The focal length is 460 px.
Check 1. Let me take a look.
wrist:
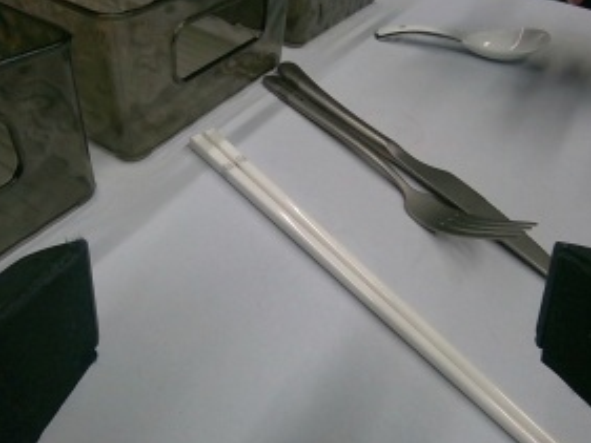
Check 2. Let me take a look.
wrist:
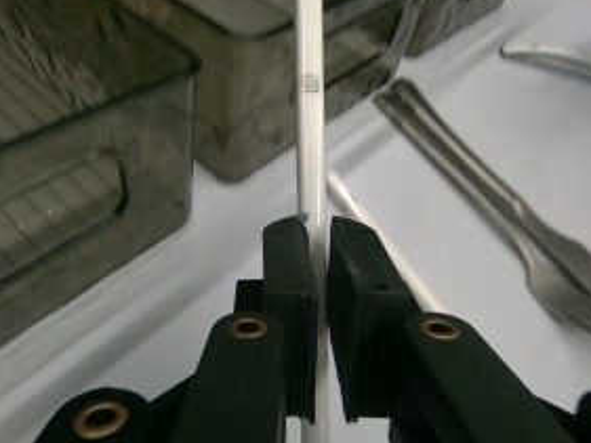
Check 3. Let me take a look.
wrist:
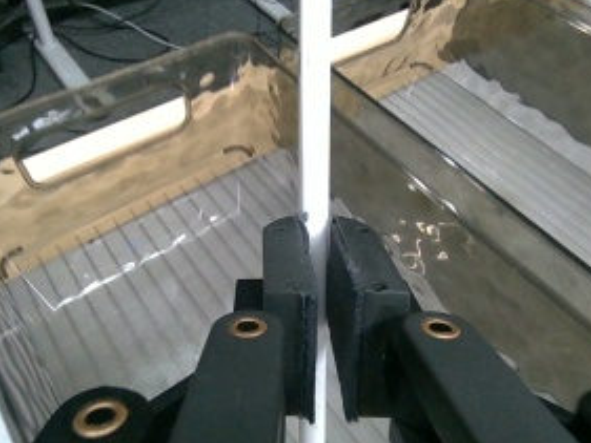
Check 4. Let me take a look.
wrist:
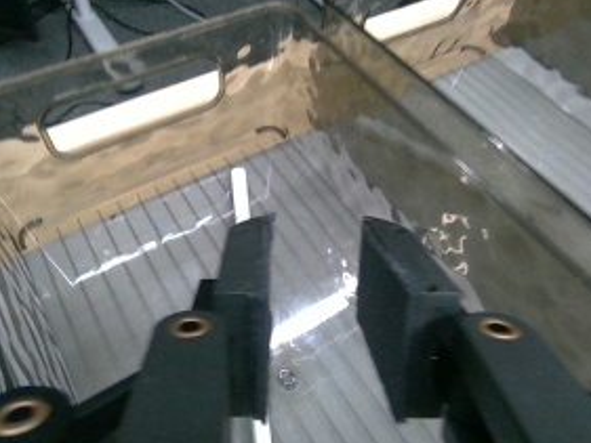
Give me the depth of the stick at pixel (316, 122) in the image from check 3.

0.112 m

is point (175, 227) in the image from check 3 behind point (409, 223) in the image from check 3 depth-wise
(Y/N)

Y

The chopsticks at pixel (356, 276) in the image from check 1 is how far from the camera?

0.205 m

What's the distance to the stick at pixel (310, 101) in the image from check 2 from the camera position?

0.120 m

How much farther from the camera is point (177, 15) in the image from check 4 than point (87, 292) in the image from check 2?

1.336 m

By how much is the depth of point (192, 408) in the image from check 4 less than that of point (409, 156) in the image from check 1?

0.213 m

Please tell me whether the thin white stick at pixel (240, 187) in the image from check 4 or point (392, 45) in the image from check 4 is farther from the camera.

Point (392, 45) in the image from check 4

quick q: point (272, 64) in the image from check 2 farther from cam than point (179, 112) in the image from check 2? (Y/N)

Y

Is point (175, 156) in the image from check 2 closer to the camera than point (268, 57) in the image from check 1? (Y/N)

Y

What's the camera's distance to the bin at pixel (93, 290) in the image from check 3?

0.217 m

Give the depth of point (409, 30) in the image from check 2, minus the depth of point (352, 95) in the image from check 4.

0.070 m

